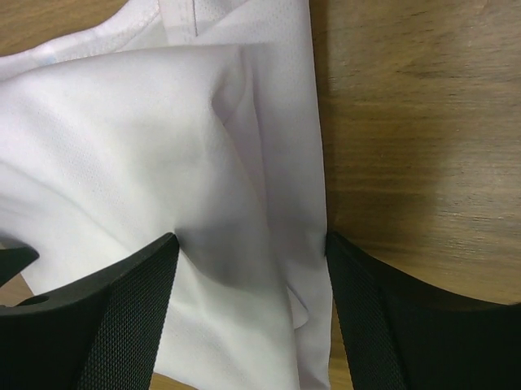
forward gap from the fingertips along the gripper's pointing direction to the white cloth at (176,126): 2.2 cm
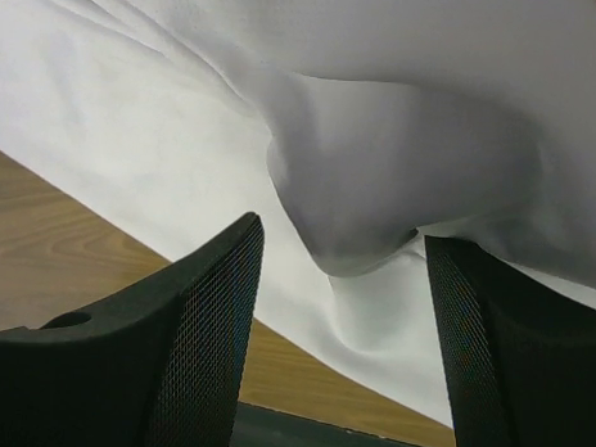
forward gap from the fingertips along the gripper's pointing direction to the white cloth at (353,43): 0.9 cm
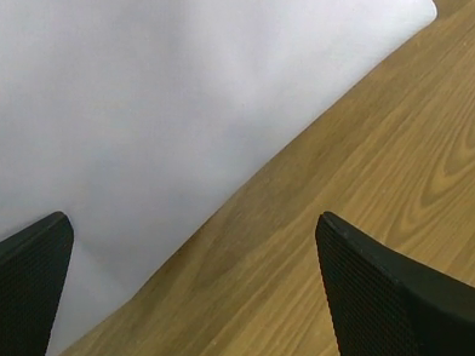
forward gap from the fingertips along the gripper's pointing direction to the white cloth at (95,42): 3.7 cm
